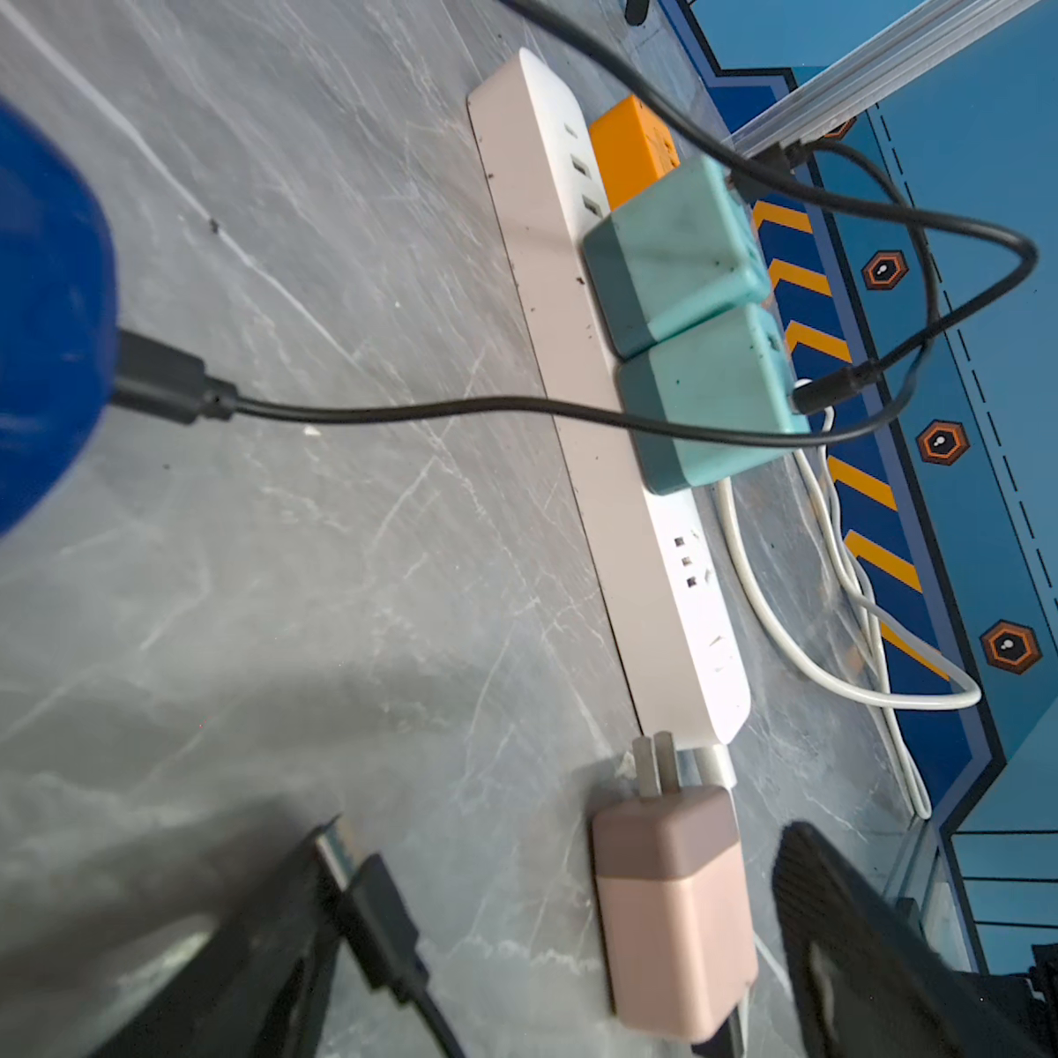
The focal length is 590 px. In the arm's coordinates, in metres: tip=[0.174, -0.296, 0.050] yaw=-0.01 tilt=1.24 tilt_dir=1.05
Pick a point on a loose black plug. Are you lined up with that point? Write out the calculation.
Loose black plug: at (381, 916)
Where the gripper would land if it went straight down: (411, 857)
Error right in the picture ~ -0.018 m
Error up in the picture ~ -0.007 m
Picture right, in the arm's axes = (cos(yaw), sin(yaw)) = (cos(-0.01), sin(-0.01)) = (1.000, -0.010)
Picture up, in the arm's axes = (-sin(yaw), cos(yaw)) = (0.010, 1.000)
Move = error right * picture right + error up * picture up = -0.018 * (1.000, -0.010) + (-0.007) * (0.010, 1.000) = (-0.018, -0.007) m
New position = tip + move = (0.174, -0.296) + (-0.018, -0.007) = (0.156, -0.303) m
Length of the move = sqrt((-0.018)**2 + (-0.007)**2) = 0.019 m
Lined up (within 0.02 m)? 0.019 < 0.02, so yes
